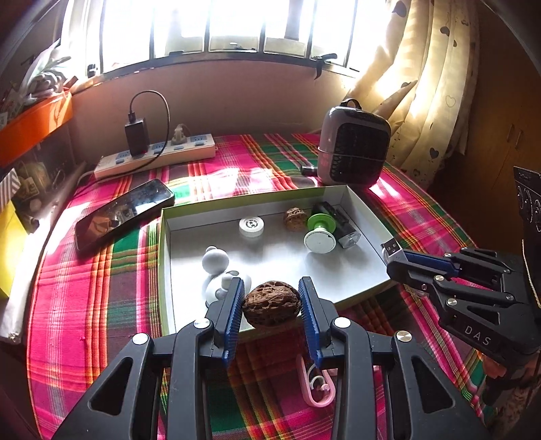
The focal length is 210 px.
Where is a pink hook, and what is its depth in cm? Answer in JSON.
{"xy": [318, 389], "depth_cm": 12.5}
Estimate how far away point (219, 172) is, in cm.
33.3
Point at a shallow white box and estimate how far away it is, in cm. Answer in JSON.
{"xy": [363, 206], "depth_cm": 24.8}
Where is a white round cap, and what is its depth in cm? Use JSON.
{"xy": [251, 227], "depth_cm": 22.0}
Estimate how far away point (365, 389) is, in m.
0.043
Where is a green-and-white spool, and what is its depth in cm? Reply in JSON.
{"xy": [320, 234], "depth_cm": 20.7}
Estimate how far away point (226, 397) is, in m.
0.119
